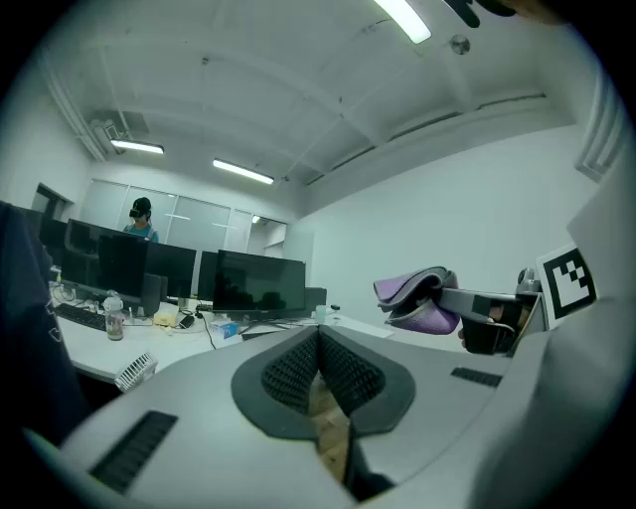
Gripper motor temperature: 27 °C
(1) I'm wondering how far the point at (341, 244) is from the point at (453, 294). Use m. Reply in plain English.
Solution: roughly 2.50 metres
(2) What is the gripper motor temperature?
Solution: The gripper motor temperature is 27 °C.
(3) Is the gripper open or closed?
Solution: It looks closed.
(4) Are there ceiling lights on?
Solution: Yes, several ceiling lights are on.
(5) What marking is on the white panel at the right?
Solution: It has a black and white square marker pattern.
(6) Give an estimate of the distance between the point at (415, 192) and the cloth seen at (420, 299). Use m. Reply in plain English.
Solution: The distance is about 2.13 metres.
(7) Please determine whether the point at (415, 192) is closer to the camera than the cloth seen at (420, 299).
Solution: no
